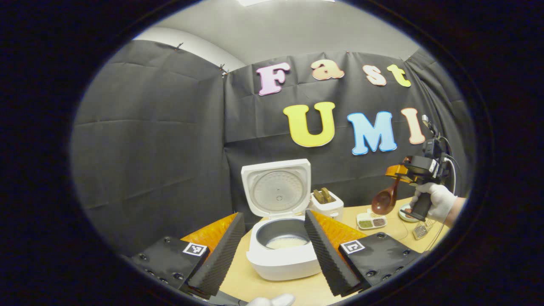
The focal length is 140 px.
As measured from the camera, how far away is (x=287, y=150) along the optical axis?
0.981m

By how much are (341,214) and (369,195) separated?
43.2 cm

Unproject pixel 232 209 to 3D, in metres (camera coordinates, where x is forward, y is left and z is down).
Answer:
(1.089, 0.362, 0.562)

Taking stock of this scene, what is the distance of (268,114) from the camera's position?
1.017m

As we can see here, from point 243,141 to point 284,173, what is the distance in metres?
0.665

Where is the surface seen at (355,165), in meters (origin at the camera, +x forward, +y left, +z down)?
(0.817, -0.578, 0.090)

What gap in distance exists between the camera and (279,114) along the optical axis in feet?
3.249

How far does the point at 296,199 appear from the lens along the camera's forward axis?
0.558 m

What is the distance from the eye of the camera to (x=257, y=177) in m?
0.515

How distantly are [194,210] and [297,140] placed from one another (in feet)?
3.062

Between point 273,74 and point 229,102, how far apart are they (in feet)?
1.616

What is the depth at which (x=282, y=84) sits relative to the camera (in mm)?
972

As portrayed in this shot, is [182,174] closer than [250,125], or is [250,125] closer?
[182,174]

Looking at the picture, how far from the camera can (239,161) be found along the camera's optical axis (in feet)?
3.588

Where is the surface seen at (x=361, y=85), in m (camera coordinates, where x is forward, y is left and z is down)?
(0.730, -0.675, -0.595)

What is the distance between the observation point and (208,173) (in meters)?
0.946

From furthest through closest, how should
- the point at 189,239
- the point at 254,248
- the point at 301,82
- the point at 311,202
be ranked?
the point at 301,82 > the point at 311,202 > the point at 254,248 > the point at 189,239

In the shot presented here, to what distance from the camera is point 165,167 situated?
0.625 meters

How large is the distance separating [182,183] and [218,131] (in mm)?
577

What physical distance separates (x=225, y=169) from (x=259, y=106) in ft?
2.180

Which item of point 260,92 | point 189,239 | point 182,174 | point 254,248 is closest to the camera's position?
point 189,239

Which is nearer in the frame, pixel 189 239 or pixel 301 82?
pixel 189 239

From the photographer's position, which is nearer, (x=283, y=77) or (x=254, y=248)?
(x=254, y=248)
